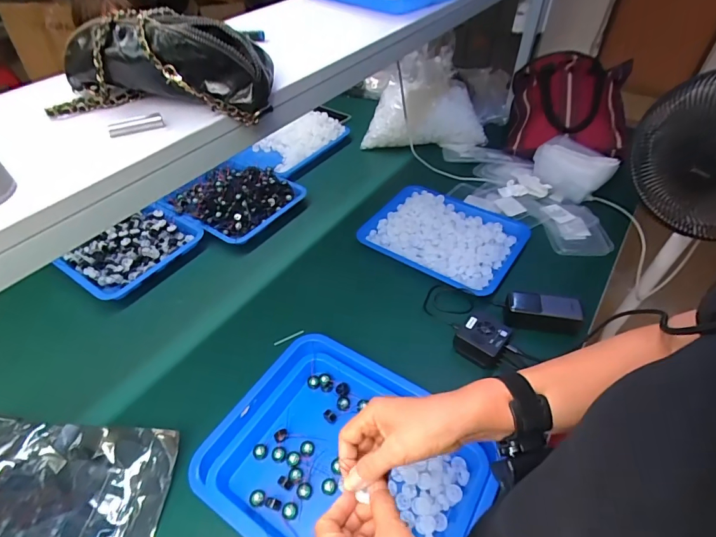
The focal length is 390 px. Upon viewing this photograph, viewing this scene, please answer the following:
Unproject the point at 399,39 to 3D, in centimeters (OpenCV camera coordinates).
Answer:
(7.0, -38.6, 66.1)

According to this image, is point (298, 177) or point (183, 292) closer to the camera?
point (183, 292)

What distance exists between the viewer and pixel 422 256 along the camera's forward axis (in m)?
0.845

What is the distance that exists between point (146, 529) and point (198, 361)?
0.278 metres

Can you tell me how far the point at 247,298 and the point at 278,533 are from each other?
49.9 cm

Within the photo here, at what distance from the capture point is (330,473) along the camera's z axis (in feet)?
1.850

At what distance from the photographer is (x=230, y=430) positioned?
1.981 ft

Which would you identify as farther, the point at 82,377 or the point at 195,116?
the point at 82,377

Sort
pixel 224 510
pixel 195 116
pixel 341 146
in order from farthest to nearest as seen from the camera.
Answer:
1. pixel 341 146
2. pixel 224 510
3. pixel 195 116

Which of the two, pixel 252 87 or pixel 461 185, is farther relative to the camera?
pixel 461 185

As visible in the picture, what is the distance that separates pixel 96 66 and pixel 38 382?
61.5 centimetres

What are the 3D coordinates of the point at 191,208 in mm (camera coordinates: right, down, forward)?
(-402, -145, 948)

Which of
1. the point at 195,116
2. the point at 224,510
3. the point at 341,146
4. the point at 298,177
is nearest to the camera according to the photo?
the point at 195,116

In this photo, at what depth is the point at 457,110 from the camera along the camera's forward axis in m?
1.067

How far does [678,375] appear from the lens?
26.0cm

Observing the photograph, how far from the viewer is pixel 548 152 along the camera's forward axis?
37.68 inches

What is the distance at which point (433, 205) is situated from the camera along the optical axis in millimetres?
939

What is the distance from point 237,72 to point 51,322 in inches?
25.06

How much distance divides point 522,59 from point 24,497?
1697 millimetres

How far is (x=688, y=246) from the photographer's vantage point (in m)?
0.942

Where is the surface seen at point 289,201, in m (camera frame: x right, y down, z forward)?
(-0.172, -0.167, 0.978)

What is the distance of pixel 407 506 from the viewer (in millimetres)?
536

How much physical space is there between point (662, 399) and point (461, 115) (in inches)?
38.06
